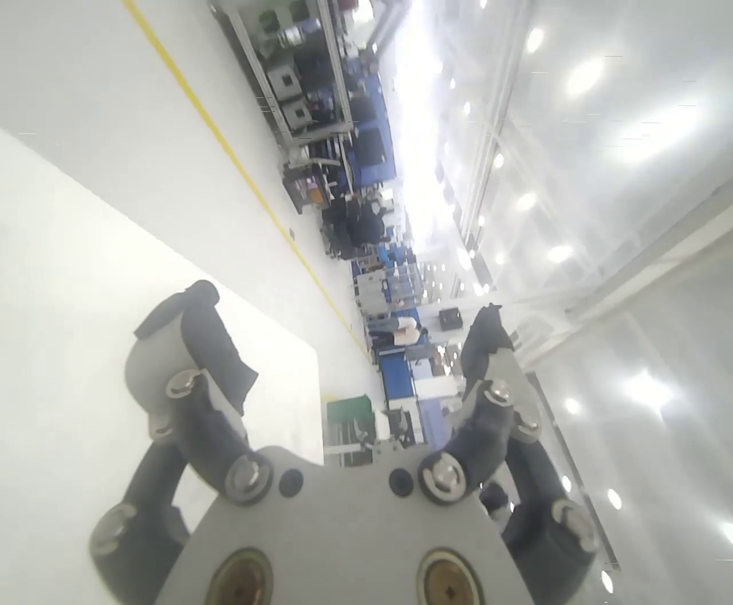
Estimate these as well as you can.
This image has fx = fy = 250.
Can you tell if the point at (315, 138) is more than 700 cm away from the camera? No
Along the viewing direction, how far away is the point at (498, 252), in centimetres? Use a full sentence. The point at (498, 252) has a depth from the camera of 998.8 cm.
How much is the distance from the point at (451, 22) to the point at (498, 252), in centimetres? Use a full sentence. The point at (451, 22) and the point at (498, 252) are 753.0 cm apart.
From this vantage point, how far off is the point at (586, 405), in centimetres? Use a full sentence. The camera sees the point at (586, 405) at a depth of 827.6 cm.
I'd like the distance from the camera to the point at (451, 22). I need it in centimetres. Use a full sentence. The depth of the point at (451, 22) is 792.0 cm.
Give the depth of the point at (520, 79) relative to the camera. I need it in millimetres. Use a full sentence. The range from the camera to the point at (520, 79) is 8473 mm.
